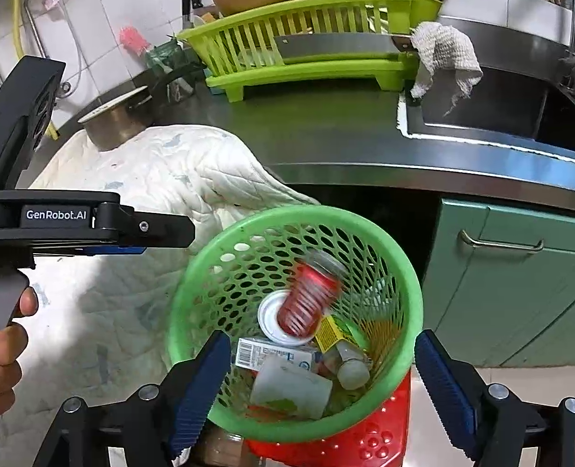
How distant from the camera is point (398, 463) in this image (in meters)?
0.324

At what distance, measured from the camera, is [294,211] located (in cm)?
36.5

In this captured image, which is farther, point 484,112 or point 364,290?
point 484,112

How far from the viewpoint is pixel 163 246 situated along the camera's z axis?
151 millimetres

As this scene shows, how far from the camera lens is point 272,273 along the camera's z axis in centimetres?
42.4

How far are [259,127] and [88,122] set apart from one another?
417 mm

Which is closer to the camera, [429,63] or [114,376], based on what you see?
[114,376]

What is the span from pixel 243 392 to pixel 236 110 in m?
0.464

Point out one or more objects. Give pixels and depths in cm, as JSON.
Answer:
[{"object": "steel counter", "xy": [322, 126], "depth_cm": 38.2}, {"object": "red stool", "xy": [345, 447], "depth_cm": 35.9}, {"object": "sink", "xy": [535, 111], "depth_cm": 49.7}, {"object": "lime dish rack", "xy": [314, 73], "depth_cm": 43.7}]

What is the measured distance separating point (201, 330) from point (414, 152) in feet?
1.078

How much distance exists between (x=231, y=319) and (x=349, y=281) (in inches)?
7.01

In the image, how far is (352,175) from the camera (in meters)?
0.318

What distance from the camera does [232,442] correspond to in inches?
23.88

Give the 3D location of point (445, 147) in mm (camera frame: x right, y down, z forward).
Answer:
(183, -106, 298)

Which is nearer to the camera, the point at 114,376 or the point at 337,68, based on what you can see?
the point at 114,376

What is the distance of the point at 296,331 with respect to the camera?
377mm

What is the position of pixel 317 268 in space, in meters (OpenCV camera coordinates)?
(0.040, 0.048, 0.391)

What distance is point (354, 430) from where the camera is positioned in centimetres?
37.5
